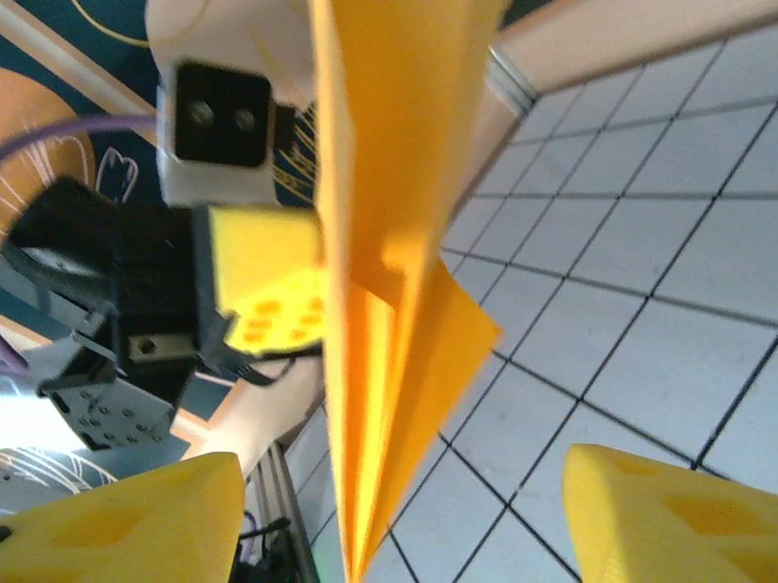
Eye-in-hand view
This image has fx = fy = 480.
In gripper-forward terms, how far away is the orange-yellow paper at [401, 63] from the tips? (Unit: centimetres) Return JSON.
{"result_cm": 4.9}
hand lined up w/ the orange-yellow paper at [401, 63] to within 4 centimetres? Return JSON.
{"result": false}
